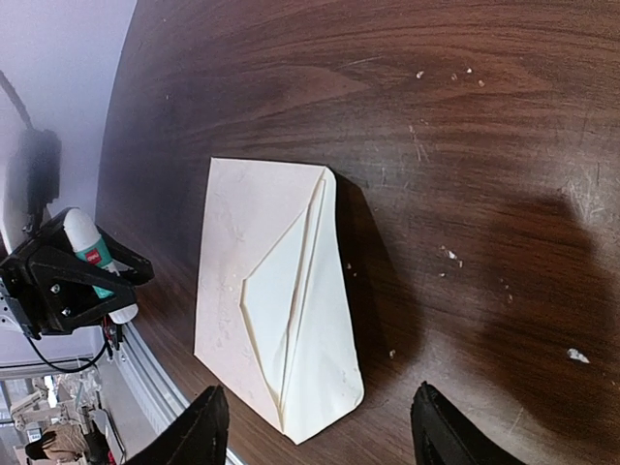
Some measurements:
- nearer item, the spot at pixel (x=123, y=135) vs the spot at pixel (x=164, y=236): spot at pixel (x=164, y=236)
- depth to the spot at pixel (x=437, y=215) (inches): 4.7
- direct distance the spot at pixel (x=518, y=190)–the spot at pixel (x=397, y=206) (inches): 2.0
